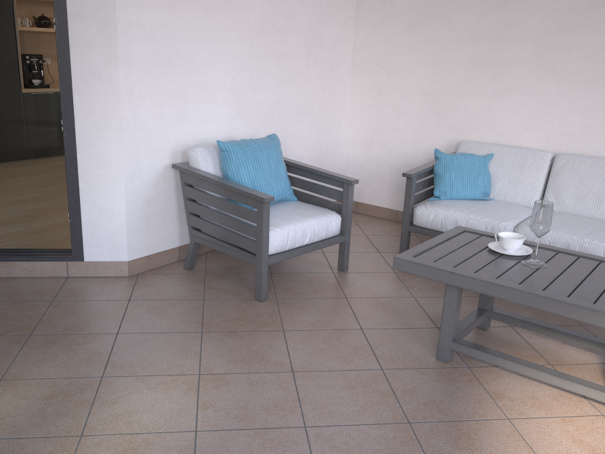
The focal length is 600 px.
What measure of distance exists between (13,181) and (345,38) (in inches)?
149

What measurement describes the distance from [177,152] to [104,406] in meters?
1.80

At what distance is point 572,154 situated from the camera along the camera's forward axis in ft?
12.9

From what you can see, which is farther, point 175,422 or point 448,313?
point 448,313

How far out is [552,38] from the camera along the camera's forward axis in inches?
158

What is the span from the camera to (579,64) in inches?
156

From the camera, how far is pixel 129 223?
350 centimetres

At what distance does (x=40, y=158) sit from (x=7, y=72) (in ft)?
3.57

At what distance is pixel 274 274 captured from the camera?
3729 millimetres

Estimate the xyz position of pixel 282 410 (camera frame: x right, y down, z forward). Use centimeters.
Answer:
(-8, 71, 232)

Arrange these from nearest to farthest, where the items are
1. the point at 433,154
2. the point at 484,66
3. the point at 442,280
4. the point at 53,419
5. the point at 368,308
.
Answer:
1. the point at 53,419
2. the point at 442,280
3. the point at 368,308
4. the point at 484,66
5. the point at 433,154

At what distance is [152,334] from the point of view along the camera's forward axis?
2878mm

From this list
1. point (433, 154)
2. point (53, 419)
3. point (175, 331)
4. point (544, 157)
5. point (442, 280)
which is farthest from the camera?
point (433, 154)

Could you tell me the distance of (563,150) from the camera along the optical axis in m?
4.11

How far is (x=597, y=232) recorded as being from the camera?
345 cm

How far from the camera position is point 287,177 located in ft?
12.4

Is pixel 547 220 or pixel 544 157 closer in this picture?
pixel 547 220

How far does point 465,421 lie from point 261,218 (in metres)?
1.45

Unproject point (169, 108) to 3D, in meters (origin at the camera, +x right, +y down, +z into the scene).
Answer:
(-0.79, -0.70, 3.56)

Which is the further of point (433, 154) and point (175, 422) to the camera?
point (433, 154)

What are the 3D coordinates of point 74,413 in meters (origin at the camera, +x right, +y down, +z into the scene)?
(-0.85, 0.70, 2.24)

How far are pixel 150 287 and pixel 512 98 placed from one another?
279 cm

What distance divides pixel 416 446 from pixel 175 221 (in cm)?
220
